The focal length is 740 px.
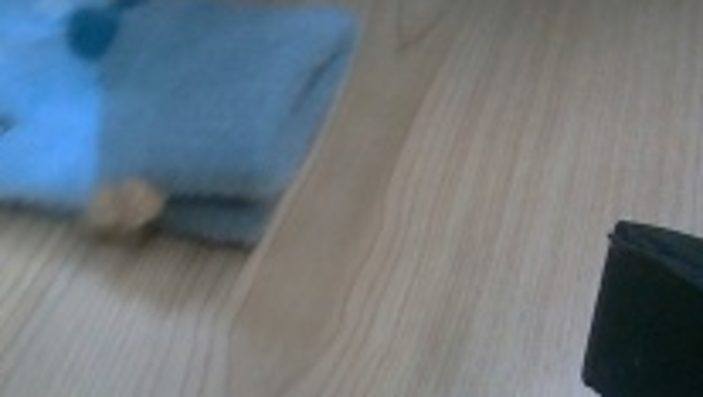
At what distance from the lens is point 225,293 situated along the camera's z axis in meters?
0.168

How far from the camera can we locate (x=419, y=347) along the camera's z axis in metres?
0.162

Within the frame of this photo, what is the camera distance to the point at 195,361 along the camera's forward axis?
15.6 cm

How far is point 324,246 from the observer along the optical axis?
0.179 m

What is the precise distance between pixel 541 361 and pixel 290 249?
0.060 m

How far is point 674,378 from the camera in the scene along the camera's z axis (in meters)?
0.088

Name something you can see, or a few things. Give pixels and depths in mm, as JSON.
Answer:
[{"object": "blue glove", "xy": [110, 93], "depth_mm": 185}]

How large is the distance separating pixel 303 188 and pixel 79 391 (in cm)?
7.5

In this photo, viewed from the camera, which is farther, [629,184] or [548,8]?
[548,8]

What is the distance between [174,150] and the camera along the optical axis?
0.562ft

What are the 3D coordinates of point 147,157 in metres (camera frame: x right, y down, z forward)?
(-0.049, -0.010, 0.173)

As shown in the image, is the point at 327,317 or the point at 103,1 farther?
the point at 103,1

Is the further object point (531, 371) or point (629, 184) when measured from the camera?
point (629, 184)

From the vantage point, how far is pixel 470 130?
0.207 metres

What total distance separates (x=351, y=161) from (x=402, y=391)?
0.066 metres

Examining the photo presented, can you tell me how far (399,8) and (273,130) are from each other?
0.290 feet

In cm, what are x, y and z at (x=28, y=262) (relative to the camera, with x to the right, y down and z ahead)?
(-7.8, 1.6, 16.9)

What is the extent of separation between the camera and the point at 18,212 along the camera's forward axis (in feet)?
0.588
